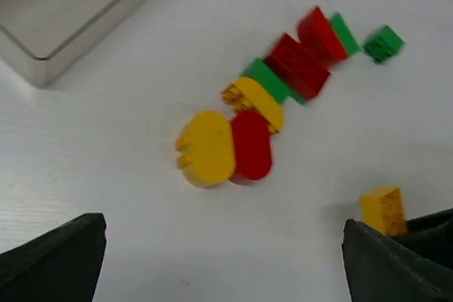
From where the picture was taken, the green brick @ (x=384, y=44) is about 48 centimeters away.
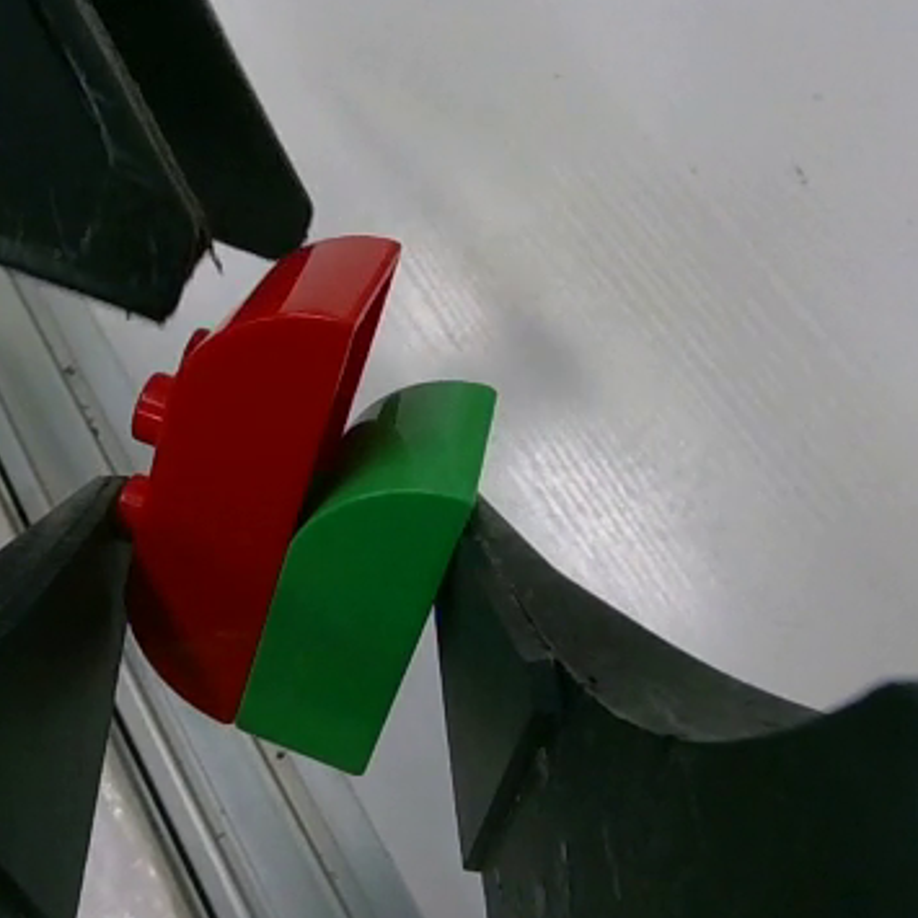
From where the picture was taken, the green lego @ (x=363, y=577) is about 13 centimeters away.
